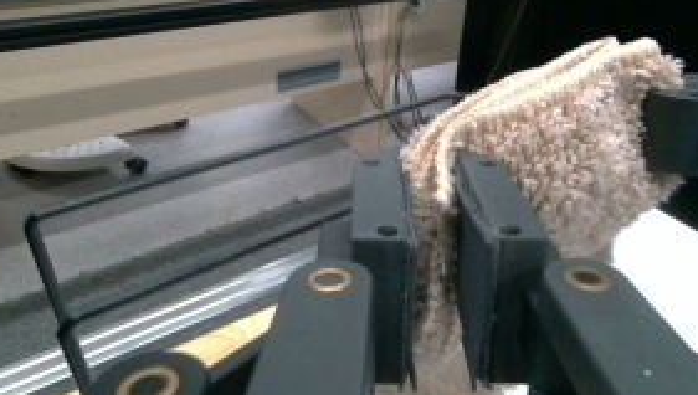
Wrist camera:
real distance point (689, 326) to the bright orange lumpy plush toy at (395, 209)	not visible
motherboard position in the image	motherboard not visible
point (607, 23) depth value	1.37 meters
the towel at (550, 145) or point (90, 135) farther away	point (90, 135)
